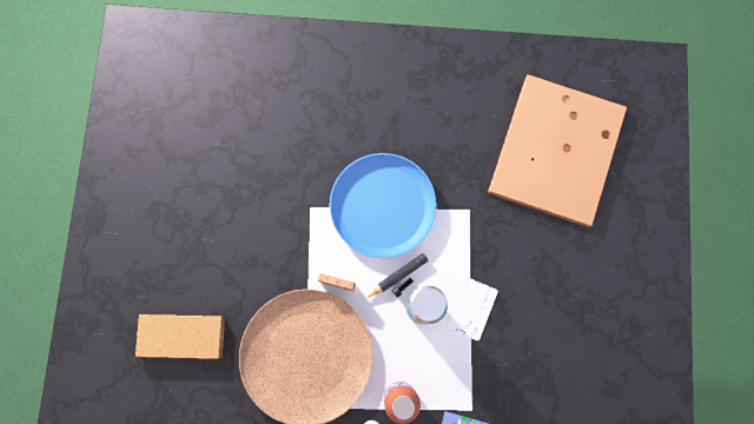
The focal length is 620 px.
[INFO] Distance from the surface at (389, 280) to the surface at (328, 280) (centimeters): 9.8
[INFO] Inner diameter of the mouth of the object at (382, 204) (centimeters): 16.6
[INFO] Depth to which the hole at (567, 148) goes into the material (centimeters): 0.8
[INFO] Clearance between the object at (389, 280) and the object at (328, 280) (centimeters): 1.9
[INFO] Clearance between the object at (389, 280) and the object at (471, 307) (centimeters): 6.6
